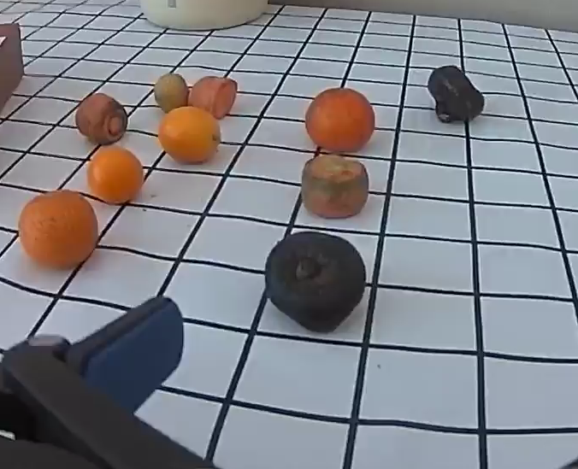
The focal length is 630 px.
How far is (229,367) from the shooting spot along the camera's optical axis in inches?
9.83

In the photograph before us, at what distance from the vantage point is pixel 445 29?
23.50 inches

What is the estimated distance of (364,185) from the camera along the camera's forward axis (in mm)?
331

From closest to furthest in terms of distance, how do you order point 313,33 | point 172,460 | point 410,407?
point 172,460 < point 410,407 < point 313,33

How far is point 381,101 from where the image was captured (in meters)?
0.455

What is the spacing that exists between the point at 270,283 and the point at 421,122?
21.0 centimetres

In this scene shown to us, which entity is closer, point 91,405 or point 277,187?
point 91,405

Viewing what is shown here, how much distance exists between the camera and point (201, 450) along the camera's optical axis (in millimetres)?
216

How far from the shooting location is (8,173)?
372 millimetres

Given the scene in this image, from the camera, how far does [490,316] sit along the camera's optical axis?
0.882ft

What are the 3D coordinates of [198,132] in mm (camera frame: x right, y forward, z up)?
(-53, 367, 58)

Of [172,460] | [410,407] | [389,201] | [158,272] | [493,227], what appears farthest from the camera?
[389,201]

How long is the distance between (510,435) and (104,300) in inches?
7.09

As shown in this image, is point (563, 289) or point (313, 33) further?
point (313, 33)

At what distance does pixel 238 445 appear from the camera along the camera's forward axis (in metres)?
0.218

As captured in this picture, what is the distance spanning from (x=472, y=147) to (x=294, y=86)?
0.149 meters

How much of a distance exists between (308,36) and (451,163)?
0.255 m

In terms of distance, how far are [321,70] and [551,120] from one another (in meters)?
0.187

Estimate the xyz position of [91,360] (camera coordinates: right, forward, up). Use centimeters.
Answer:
(-3.1, 9.5, -2.0)

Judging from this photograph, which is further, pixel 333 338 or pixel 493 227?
pixel 493 227

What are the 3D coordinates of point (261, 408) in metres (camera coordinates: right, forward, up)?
(-0.012, 0.232, -0.065)

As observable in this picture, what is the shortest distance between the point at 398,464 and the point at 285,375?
0.058m

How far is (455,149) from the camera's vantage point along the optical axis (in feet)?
1.294
